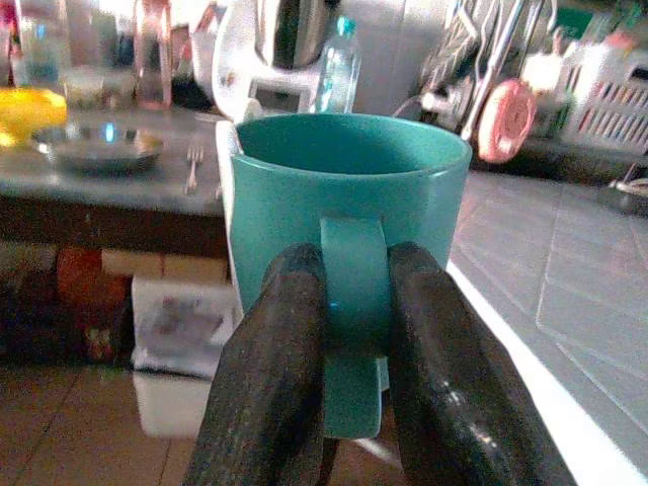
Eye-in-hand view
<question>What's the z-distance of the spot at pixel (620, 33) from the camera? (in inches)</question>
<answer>around 32.9in</answer>
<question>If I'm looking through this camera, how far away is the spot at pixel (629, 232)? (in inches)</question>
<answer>around 24.9in</answer>
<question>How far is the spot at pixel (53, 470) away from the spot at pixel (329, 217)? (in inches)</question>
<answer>around 44.0in</answer>
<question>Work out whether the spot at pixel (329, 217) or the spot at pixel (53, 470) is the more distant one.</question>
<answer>the spot at pixel (53, 470)</answer>
